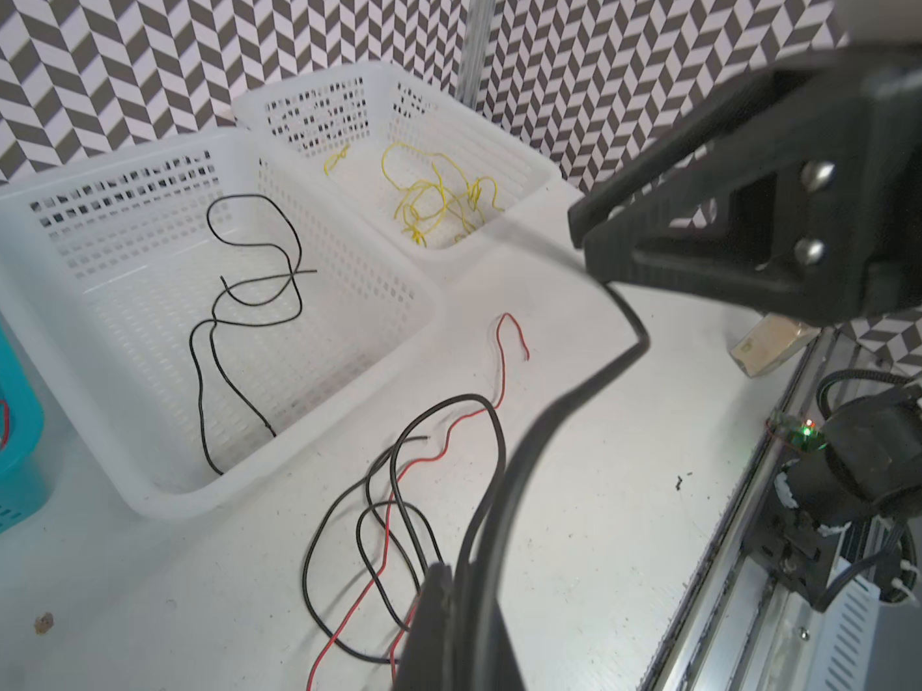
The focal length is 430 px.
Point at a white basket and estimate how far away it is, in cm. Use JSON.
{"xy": [97, 258], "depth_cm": 46.3}
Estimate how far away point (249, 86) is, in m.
0.59
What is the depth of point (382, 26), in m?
0.69
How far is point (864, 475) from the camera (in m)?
0.35
